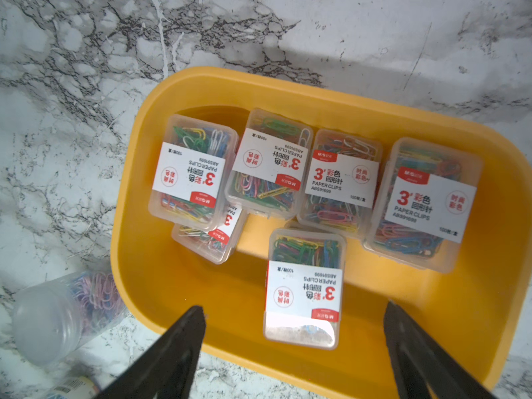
In the picture, would the sixth at pixel (x=208, y=237) be moved right or left to get to the box at pixel (x=502, y=293)?
=> right
Will moving the gripper forward by 2 cm overshoot the box at pixel (x=502, y=293) at the fingertips?
=> no
